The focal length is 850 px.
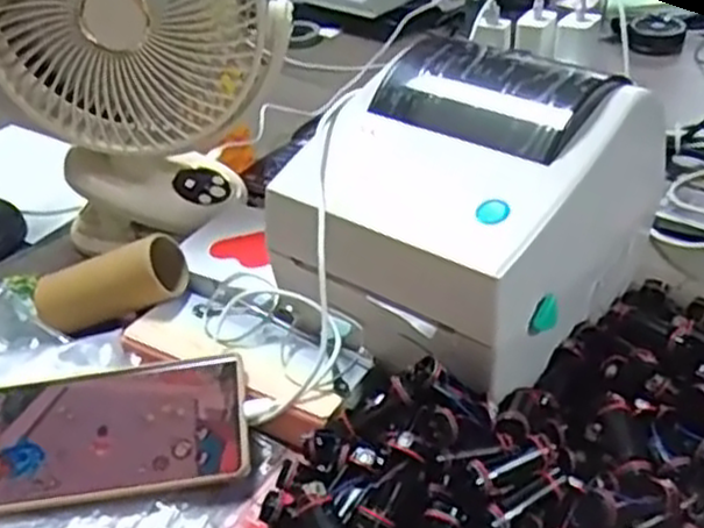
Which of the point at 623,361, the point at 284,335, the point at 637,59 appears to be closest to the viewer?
the point at 623,361

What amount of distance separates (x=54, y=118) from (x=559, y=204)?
0.38m

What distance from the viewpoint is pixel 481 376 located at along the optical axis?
457mm

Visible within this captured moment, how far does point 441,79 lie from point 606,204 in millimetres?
124

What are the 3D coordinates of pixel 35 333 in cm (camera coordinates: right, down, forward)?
(-22.5, 4.9, 60.2)

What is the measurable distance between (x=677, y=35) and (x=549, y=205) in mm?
647

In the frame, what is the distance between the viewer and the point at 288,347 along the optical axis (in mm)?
524

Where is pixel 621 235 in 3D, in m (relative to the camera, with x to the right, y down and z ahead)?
(0.169, -0.018, 0.536)

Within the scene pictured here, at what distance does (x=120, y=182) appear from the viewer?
2.163 feet

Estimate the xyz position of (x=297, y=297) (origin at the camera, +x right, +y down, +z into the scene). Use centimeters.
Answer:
(-3.5, 2.1, 54.0)

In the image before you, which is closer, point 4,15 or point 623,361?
point 623,361

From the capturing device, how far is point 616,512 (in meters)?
0.41

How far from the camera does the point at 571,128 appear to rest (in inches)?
18.77

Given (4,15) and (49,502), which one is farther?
(4,15)

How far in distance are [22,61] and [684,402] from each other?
498mm

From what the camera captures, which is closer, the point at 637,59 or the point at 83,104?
the point at 83,104

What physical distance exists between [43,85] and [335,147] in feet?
0.81

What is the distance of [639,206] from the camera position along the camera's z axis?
0.55 meters

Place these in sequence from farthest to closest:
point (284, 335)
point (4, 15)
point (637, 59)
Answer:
point (637, 59) > point (4, 15) > point (284, 335)

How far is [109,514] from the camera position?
1.534ft

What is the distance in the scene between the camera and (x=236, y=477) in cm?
46.5

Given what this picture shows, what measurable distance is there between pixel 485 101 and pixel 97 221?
353mm

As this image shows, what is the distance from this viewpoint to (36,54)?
24.34 inches
